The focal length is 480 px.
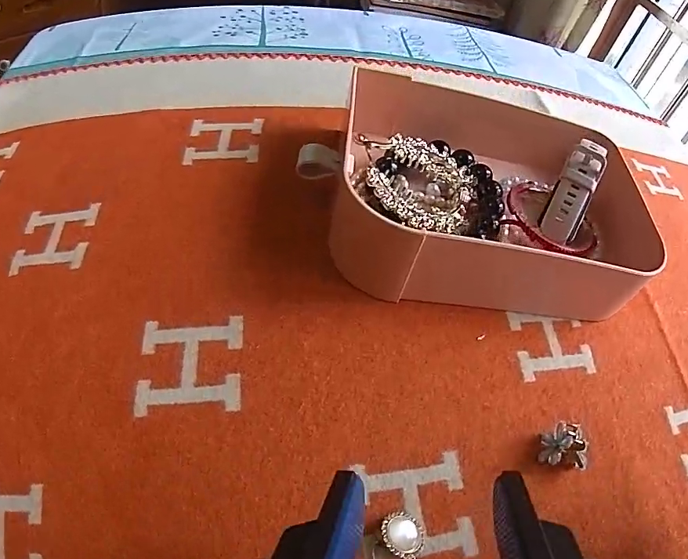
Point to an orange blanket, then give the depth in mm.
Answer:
(130,236), 234 mm

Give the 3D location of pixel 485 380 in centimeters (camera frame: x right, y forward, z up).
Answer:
(6.4, 21.0, -4.6)

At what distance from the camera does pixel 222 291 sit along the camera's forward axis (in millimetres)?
221

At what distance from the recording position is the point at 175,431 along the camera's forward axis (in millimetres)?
179

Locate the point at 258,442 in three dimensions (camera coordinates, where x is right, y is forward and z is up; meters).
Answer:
(-0.035, 0.181, -0.063)

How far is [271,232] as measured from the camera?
9.67 inches

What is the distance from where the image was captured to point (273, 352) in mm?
206

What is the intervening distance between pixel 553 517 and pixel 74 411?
0.211 metres

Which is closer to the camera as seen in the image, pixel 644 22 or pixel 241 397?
pixel 241 397

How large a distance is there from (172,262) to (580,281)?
7.80 inches

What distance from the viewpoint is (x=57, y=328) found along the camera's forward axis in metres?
0.198

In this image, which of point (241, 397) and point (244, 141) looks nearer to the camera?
point (241, 397)

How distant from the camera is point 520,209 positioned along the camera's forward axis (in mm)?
269

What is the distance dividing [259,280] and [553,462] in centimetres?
15.7

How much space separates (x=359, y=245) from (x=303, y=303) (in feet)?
0.123

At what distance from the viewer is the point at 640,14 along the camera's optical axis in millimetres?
753

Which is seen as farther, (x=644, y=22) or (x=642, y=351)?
(x=644, y=22)

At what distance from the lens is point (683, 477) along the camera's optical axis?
0.189m
